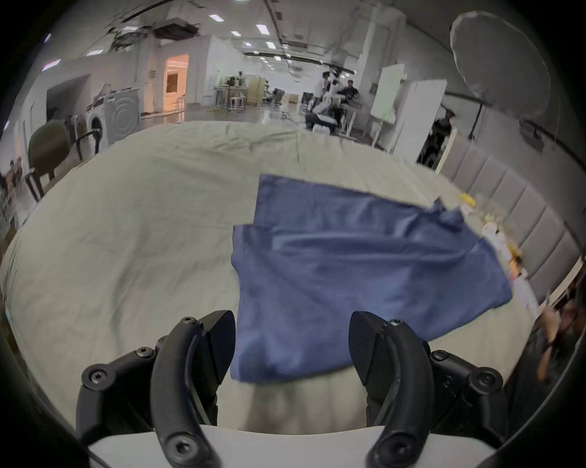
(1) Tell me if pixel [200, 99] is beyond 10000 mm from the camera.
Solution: No
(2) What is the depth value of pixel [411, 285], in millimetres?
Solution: 189 mm
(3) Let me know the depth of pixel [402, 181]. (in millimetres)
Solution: 526 mm
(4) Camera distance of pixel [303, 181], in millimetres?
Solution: 344 mm
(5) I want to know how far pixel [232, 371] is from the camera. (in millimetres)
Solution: 109 mm
